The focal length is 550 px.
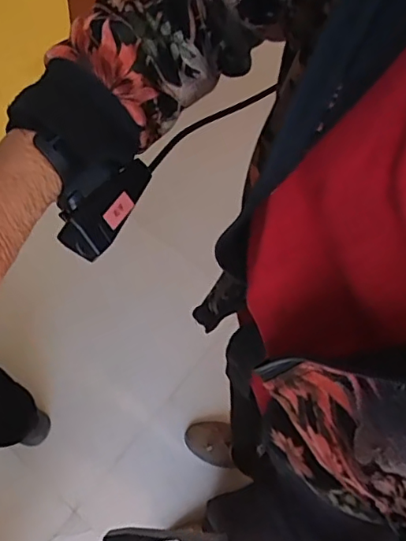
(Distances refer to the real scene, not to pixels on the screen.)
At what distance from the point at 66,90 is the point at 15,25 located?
1.136m

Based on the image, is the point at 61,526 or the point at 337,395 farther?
the point at 61,526

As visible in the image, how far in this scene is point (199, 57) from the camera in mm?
330

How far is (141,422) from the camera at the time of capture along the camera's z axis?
4.082ft

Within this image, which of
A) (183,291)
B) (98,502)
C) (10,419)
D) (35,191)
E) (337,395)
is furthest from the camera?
(183,291)

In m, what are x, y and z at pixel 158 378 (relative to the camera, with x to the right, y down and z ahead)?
(-0.104, 0.250, 1.278)

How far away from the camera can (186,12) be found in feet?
1.030

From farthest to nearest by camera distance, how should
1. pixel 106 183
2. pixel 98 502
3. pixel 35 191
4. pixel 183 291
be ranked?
1. pixel 183 291
2. pixel 98 502
3. pixel 106 183
4. pixel 35 191

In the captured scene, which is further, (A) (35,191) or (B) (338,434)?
(A) (35,191)

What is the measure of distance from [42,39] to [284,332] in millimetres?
1331

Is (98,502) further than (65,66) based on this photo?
Yes

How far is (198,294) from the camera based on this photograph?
132.9 cm

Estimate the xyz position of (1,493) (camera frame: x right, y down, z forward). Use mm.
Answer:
(-413, 457, 1115)

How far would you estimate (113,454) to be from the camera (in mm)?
1206

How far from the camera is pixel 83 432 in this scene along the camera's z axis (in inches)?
47.63

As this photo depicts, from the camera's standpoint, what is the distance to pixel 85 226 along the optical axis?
1.074 ft

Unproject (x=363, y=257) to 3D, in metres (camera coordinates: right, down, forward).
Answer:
(0.072, -0.006, 0.253)

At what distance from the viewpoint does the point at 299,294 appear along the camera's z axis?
0.311m

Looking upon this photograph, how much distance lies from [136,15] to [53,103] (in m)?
0.071

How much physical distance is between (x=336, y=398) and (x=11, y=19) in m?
1.284

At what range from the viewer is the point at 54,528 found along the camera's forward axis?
1131mm

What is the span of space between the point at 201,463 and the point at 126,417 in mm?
192

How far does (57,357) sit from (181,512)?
0.421 meters
